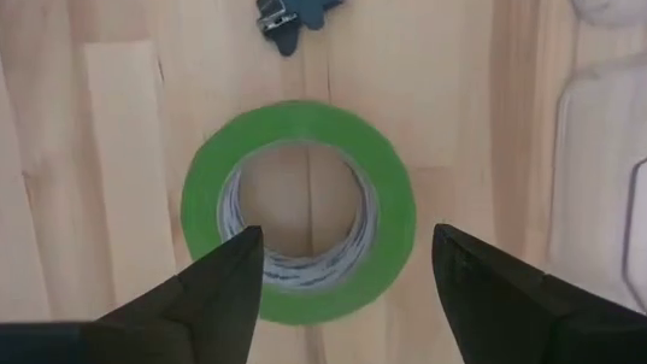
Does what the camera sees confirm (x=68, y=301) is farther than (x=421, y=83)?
Yes

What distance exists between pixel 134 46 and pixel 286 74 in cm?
9.3

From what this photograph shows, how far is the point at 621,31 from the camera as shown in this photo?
0.231 meters

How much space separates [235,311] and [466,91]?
0.207 meters

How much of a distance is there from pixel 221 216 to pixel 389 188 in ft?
0.289

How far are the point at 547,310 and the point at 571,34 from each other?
228 millimetres

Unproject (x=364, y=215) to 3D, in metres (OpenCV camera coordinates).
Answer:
(0.023, 0.019, 0.225)

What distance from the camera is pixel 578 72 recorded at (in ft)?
0.774

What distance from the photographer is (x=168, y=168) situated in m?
0.245

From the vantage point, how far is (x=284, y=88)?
0.236 metres

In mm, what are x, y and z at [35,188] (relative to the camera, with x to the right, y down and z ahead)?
(-187, 4, 248)

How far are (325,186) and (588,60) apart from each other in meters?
0.175

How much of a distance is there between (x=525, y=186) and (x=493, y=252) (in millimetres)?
185

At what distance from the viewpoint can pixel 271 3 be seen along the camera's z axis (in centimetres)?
21.7

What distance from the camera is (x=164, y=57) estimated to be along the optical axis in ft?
0.759

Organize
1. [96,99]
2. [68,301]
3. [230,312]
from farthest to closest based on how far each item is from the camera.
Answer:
[68,301] > [96,99] > [230,312]

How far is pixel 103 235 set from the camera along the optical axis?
0.254m

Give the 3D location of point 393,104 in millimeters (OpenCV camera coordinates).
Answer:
(42, -47, 238)

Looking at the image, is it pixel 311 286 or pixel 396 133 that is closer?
pixel 311 286

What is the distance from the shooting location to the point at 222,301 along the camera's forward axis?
6.9 centimetres

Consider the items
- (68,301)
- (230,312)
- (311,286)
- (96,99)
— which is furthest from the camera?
(68,301)

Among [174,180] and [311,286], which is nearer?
[311,286]

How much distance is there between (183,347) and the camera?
5.4cm
